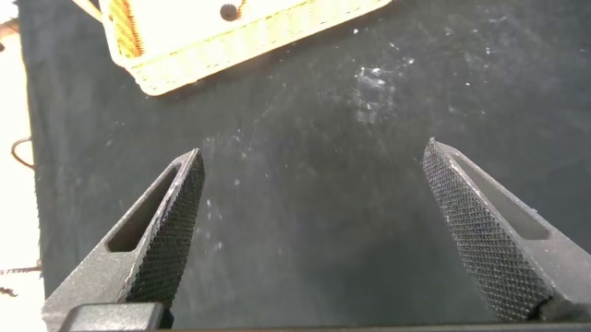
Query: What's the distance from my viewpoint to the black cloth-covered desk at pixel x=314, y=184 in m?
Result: 0.353 meters
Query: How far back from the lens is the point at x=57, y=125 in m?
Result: 0.433 meters
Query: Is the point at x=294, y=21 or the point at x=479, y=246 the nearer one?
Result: the point at x=479, y=246
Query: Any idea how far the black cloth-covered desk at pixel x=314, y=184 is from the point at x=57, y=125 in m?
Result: 0.386 meters
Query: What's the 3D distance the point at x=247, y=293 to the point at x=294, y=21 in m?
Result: 0.348 meters
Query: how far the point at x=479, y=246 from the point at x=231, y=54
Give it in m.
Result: 0.399 meters
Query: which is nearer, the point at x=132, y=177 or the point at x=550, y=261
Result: the point at x=550, y=261
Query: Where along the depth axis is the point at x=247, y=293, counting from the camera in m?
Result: 0.318 meters
